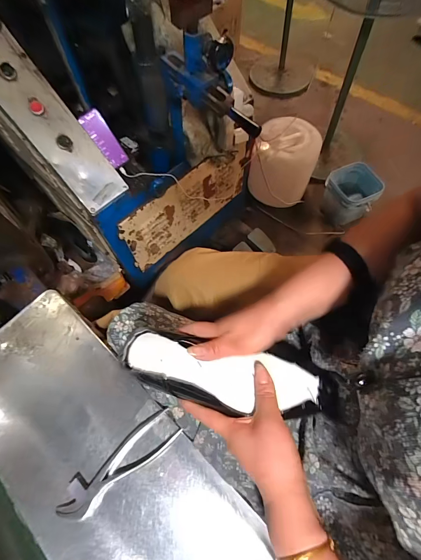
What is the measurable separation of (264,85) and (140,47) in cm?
166.3

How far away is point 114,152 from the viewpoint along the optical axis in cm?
86.6

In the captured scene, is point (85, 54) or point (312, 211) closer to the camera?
point (85, 54)

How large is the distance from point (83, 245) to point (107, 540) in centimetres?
87.7

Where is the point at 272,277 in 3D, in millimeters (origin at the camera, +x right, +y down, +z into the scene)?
(104, -4, 497)

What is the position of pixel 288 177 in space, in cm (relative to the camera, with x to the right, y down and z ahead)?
(35.7, -46.9, 136.8)

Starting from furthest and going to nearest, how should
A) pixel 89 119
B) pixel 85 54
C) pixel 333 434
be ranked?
pixel 85 54 → pixel 89 119 → pixel 333 434

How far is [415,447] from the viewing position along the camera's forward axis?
0.636 ft

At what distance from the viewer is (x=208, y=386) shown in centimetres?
35.2

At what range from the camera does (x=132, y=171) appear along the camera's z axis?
0.883m

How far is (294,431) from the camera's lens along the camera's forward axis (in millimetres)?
385

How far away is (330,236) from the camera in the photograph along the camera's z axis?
145.6cm

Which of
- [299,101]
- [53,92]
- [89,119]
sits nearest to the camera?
[53,92]

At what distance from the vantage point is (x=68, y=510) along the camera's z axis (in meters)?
0.405

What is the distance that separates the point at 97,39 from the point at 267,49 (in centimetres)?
199.2

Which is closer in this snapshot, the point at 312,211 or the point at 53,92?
the point at 53,92

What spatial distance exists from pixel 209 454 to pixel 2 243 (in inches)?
27.00

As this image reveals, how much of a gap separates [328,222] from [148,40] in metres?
1.096

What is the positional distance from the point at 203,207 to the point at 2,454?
0.930 metres

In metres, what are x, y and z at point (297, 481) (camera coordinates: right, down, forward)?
(0.080, 0.185, 0.273)

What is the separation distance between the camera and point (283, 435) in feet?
0.965

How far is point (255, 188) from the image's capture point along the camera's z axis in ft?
4.419

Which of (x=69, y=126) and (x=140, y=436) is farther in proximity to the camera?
(x=69, y=126)
